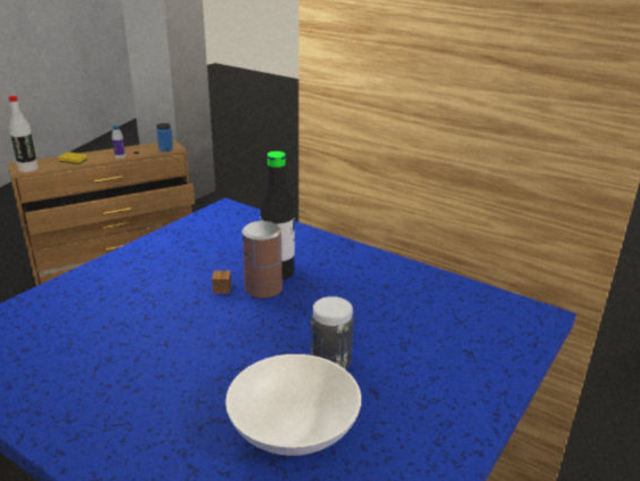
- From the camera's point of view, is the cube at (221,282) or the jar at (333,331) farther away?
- the cube
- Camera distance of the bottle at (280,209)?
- 42.1 in
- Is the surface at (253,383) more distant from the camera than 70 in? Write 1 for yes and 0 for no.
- 0
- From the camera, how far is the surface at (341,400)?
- 32.5 in
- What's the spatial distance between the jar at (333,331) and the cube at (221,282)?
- 11.5 in
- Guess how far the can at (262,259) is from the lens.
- 40.8 in
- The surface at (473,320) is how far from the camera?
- 40.5 in
